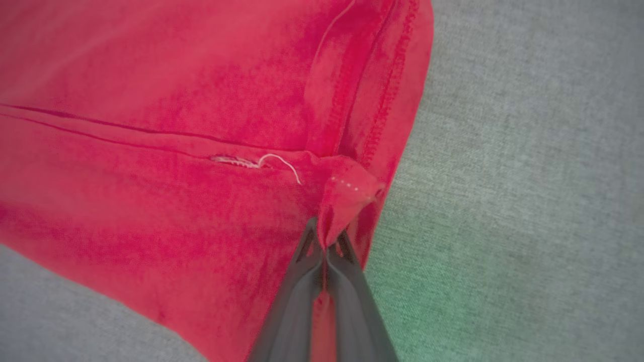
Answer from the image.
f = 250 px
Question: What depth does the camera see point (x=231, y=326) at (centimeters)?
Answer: ~10.8 centimeters

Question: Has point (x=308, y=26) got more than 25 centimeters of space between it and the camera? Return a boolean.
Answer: false

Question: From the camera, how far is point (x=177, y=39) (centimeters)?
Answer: ~11.5 centimeters

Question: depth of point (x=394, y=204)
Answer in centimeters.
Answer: ~10.5 centimeters

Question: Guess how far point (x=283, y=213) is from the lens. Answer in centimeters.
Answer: ~10.6 centimeters

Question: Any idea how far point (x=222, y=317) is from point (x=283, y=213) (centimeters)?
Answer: ~5.4 centimeters

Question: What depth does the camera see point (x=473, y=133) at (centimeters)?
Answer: ~10.6 centimeters

